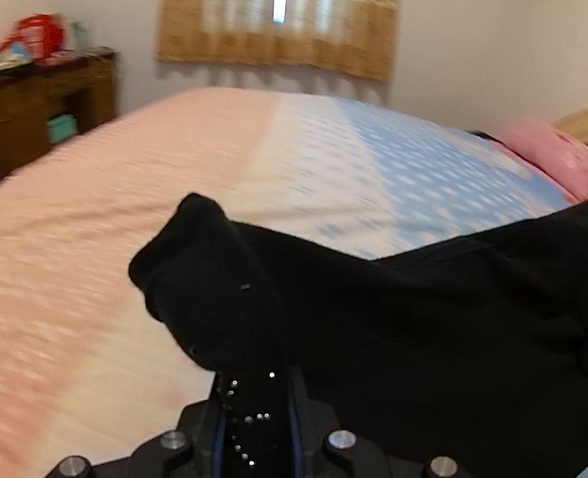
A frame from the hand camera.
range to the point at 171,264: 4.4 inches
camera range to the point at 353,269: 5.1 inches
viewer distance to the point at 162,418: 6.2 inches
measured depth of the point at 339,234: 14.6 inches
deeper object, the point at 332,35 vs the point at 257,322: the point at 332,35
